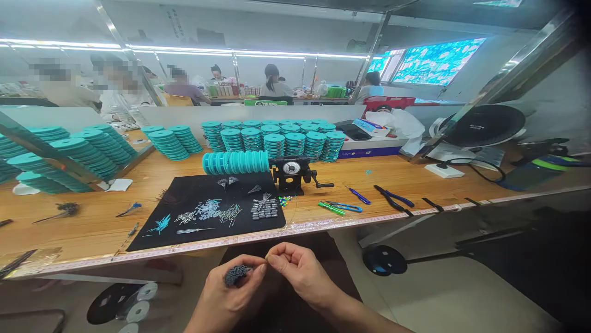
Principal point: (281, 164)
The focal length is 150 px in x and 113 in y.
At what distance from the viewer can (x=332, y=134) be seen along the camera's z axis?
0.596 m

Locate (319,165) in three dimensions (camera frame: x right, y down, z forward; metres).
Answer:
(0.170, 0.005, 0.648)

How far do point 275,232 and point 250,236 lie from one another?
0.063 meters

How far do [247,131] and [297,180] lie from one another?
0.348 meters

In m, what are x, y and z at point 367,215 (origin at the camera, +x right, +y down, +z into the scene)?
(0.248, 0.198, 0.418)

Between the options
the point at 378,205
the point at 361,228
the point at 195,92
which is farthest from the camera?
the point at 195,92

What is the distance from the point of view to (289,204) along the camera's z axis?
44.4 cm

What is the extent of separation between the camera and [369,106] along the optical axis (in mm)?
1110

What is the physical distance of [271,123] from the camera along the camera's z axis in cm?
65.3

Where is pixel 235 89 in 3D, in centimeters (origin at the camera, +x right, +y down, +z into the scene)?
(-71.9, -153.8, 226.1)

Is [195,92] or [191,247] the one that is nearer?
[191,247]

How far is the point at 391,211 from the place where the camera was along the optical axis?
432mm

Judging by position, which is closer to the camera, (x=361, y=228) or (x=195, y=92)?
(x=361, y=228)

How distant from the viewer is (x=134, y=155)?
2.109ft

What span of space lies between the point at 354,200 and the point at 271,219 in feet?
0.914

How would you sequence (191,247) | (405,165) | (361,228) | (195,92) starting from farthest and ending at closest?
(195,92)
(361,228)
(405,165)
(191,247)

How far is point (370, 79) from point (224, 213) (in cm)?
301.4

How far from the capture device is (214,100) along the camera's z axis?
82.87 inches

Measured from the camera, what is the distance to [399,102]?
107.0cm

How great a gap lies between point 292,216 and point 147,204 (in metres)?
0.434

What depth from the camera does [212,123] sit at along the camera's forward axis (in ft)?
2.073

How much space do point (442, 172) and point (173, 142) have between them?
1.129 meters
